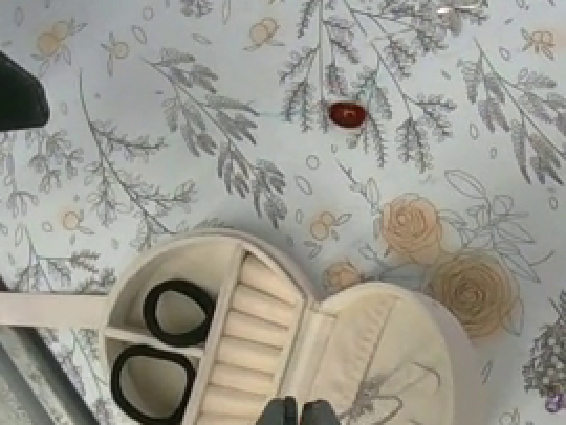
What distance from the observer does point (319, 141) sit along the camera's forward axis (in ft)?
1.29

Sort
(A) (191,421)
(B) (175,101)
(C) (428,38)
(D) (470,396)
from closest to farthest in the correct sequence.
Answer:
(D) (470,396) < (A) (191,421) < (C) (428,38) < (B) (175,101)

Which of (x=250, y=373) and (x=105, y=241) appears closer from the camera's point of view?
(x=250, y=373)

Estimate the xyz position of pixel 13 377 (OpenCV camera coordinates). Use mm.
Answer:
(-140, 86, 422)

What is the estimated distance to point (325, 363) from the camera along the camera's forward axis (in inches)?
13.65

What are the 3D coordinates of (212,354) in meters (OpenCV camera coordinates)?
(-0.030, 0.062, 0.352)

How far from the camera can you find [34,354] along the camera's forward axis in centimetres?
42.1

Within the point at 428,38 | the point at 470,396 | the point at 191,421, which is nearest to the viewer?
the point at 470,396

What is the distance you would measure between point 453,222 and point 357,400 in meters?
0.09

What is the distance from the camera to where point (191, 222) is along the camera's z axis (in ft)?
1.33

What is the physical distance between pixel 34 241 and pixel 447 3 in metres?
0.23

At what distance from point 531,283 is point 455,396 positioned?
88mm

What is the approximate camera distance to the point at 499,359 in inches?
13.95

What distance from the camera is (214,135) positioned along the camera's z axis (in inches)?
16.04

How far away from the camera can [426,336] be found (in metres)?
0.31

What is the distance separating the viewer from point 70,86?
17.09 inches

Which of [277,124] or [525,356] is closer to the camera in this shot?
[525,356]

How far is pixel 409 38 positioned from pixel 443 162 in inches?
2.36

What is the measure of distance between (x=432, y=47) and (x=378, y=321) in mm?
134

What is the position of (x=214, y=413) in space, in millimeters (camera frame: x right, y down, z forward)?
(-30, 89, 356)

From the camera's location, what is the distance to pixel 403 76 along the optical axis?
0.39 metres

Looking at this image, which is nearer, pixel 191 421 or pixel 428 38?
pixel 191 421

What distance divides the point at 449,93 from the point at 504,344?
0.12m
